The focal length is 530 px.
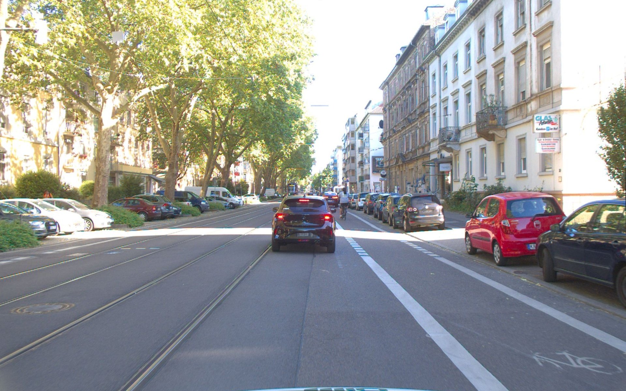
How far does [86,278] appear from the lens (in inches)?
384

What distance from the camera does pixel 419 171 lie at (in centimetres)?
4929

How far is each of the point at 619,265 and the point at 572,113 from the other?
52.2 ft

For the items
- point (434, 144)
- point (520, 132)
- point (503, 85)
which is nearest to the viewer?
point (520, 132)

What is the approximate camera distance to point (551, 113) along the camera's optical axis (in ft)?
73.4

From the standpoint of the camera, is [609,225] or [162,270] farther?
[162,270]

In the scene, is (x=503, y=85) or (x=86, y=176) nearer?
(x=503, y=85)

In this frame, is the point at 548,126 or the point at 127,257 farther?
the point at 548,126

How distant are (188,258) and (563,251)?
803 centimetres

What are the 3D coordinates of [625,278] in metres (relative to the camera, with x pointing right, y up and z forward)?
(4.28, -1.14, 7.32)

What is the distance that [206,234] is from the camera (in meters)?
20.1

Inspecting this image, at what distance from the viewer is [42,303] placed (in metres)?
7.45

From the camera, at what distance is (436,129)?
1696 inches

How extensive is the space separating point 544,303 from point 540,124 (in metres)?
15.8

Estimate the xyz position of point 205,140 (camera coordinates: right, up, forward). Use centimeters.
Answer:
(-1257, 548, 5884)

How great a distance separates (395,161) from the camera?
64024 mm

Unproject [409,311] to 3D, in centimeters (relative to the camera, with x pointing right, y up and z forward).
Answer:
(120, -149, 688)

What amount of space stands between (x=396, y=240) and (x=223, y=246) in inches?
236

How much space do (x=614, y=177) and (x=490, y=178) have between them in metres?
15.6

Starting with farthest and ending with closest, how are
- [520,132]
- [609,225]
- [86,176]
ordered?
[86,176]
[520,132]
[609,225]

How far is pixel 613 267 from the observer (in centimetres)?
758

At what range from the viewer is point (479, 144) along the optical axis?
32921mm

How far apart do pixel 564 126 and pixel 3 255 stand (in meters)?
20.5
